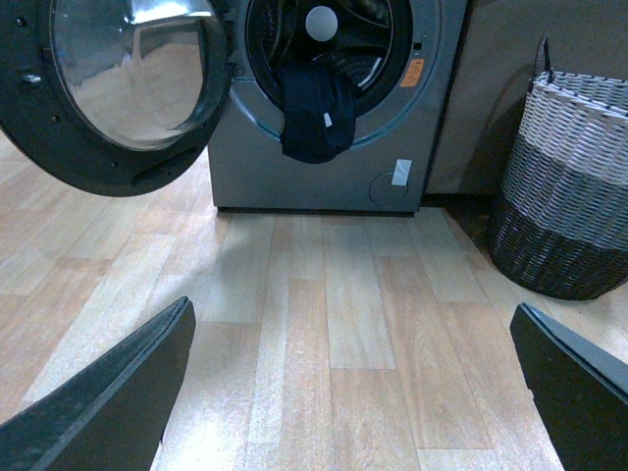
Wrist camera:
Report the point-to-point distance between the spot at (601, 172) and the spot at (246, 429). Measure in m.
0.830 m
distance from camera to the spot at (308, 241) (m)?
1.092 m
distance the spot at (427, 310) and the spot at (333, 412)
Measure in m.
0.355 m
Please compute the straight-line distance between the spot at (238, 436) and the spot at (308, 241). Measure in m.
0.575 m
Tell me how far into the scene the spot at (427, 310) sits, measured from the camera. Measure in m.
0.901 m
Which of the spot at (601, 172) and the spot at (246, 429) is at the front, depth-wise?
The spot at (246, 429)
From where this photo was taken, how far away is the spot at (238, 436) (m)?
0.618 m
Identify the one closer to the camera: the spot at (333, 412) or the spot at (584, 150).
The spot at (333, 412)
